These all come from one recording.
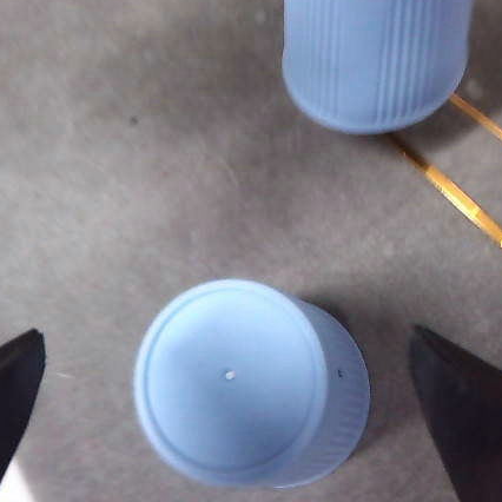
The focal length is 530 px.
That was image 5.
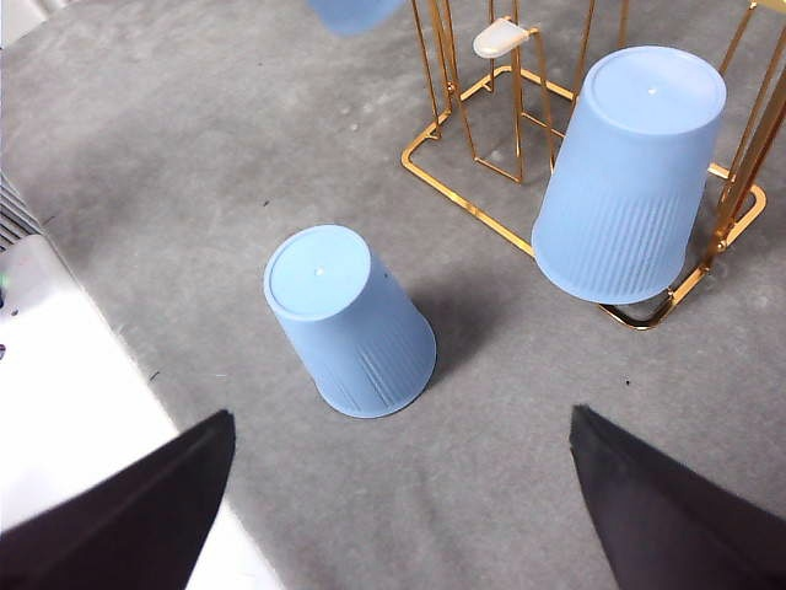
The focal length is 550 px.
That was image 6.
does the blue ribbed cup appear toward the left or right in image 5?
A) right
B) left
A
